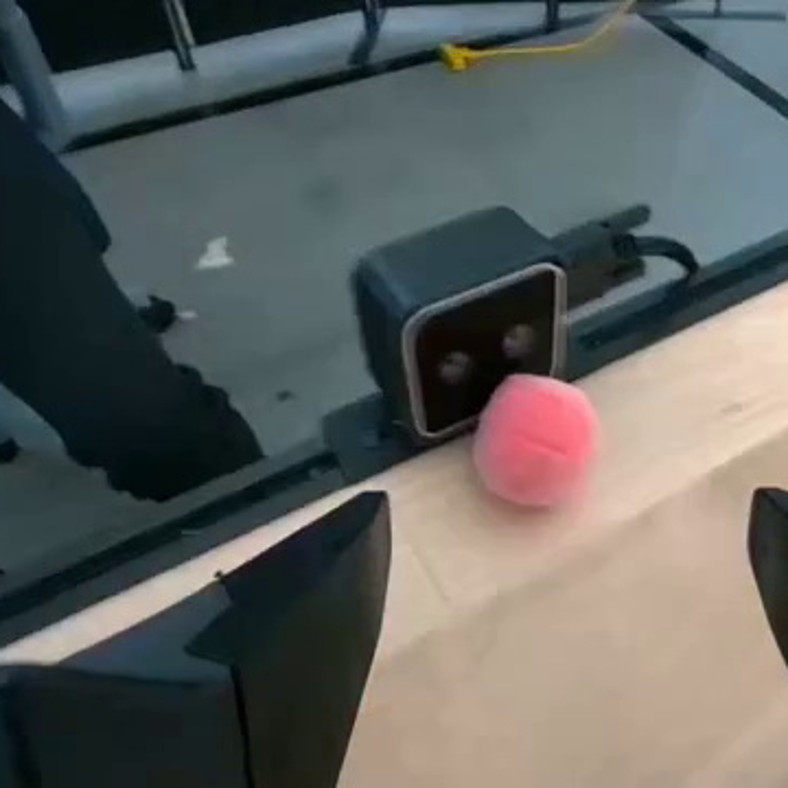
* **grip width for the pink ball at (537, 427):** 0.028 metres
